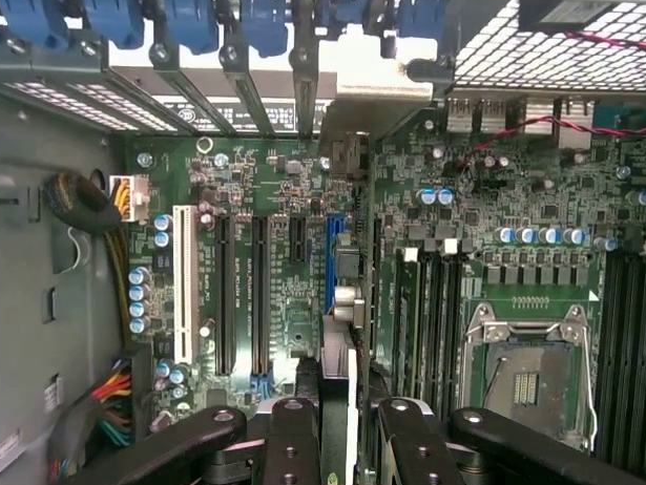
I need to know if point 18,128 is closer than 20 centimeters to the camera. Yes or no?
Yes.

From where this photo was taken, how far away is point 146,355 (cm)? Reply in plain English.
The z-distance from the camera to point 146,355 is 22.6 centimeters.

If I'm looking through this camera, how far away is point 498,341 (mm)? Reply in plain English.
Along the camera's viewing axis, point 498,341 is 237 millimeters out.

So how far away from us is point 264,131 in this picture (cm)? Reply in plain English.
Measured from the camera, point 264,131 is 21.5 centimeters away.

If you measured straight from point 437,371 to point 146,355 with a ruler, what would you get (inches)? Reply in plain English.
As the crow flies, point 437,371 to point 146,355 is 6.5 inches.

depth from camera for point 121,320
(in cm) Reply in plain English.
Looking through the camera, point 121,320 is about 23.1 centimeters away.

